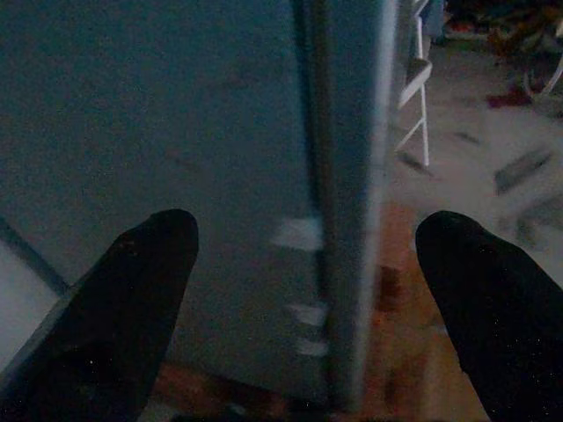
how far between the spot at pixel (249,29) and the spot at pixel (96,165)
(in cm) Digits only.
=> 17.6
The spot at pixel (326,288) or the spot at pixel (334,209), farther from camera?
=> spot at pixel (326,288)
Checking: how far is the spot at pixel (317,368) from my camera right now in cm? Digits only.
=> 44.5
Depth estimate for the spot at pixel (96,165), please. (in cm) Digits only.
=> 27.0
Find the depth of the spot at pixel (249,29). (in cm) Digits only.
=> 15.7
Identify the one closer to the camera: the spot at pixel (317,77) or the spot at pixel (215,129).
=> spot at pixel (317,77)
The spot at pixel (317,77) and the spot at pixel (334,209): distance in cm? Digits only.
=> 8.9
